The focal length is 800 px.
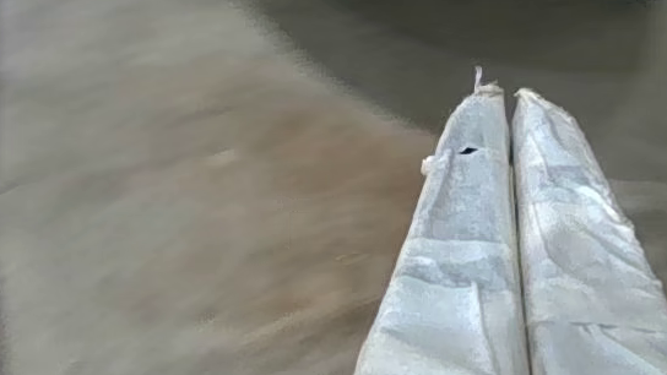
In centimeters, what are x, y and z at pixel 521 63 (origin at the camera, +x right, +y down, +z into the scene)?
(22.8, -15.0, 93.5)

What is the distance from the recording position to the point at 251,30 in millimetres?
955

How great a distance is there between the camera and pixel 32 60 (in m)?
0.93

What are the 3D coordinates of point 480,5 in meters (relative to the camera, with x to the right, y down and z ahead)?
(0.187, -0.231, 0.985)

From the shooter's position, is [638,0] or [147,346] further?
[638,0]

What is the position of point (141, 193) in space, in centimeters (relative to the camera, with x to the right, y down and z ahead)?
(-19.1, 0.5, 83.4)

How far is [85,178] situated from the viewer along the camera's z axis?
2.765ft

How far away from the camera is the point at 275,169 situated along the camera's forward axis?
0.85 metres

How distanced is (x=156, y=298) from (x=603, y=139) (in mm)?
507

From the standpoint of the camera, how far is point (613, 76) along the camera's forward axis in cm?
92.5

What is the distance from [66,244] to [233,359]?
0.20 metres

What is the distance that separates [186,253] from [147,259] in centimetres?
3.7

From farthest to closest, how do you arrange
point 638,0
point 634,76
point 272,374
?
point 638,0, point 634,76, point 272,374

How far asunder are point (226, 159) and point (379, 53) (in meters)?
0.23

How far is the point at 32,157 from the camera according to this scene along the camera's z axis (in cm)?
85.5

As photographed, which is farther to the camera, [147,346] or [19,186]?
[19,186]

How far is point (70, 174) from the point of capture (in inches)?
33.23

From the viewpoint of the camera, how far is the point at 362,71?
924mm

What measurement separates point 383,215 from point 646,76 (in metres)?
0.38

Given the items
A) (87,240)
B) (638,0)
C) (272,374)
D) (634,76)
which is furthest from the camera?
(638,0)

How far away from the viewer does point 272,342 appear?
74.7 cm

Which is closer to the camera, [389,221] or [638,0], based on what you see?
[389,221]

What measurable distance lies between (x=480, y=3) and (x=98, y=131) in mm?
480
